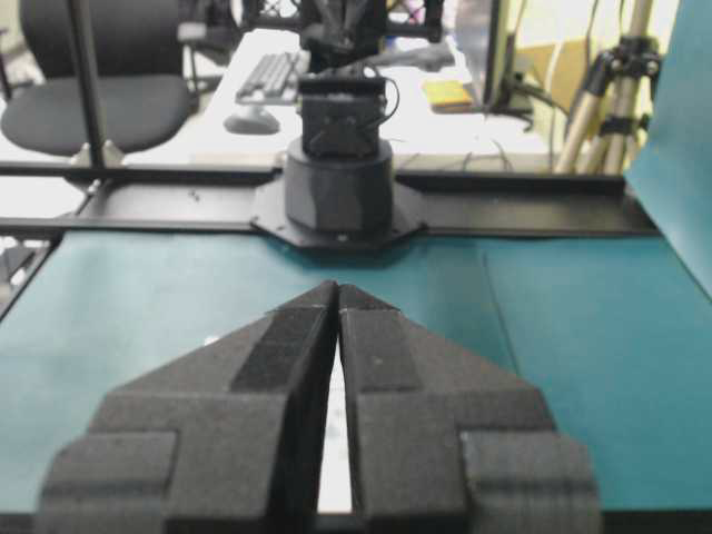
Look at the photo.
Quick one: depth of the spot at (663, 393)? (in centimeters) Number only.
57.4
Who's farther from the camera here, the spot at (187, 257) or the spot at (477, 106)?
spot at (477, 106)
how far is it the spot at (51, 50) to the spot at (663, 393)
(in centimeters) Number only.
158.7
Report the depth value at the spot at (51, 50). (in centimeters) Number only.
168.5
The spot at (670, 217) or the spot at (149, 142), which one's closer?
spot at (670, 217)
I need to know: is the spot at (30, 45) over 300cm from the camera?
Nope.
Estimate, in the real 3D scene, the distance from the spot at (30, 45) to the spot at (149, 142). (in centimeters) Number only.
39.8
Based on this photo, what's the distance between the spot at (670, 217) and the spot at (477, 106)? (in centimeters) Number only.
47.7
